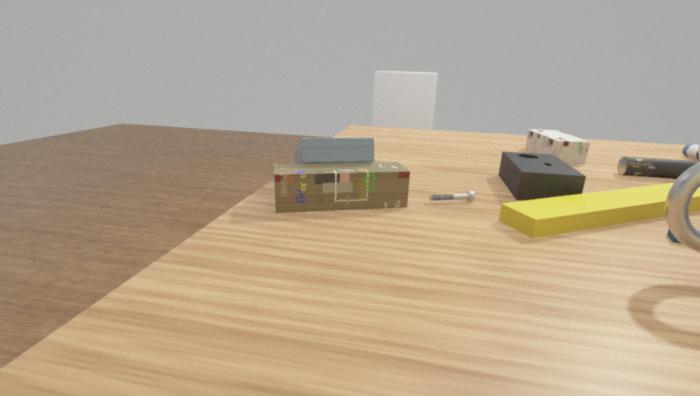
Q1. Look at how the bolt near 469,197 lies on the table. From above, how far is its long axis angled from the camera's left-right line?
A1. Approximately 11°

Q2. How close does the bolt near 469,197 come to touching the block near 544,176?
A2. Approximately 42 millimeters

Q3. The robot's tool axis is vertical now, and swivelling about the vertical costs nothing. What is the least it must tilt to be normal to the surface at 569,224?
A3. Approximately 90°

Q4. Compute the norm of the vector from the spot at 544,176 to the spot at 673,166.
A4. Approximately 202 millimeters

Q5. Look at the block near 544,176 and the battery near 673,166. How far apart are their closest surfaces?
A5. Approximately 93 millimeters

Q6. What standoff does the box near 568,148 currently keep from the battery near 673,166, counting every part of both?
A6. Approximately 39 millimeters

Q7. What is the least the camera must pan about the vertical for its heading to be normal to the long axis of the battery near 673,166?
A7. Approximately 10°

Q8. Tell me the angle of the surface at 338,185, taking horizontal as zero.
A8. Approximately 90°

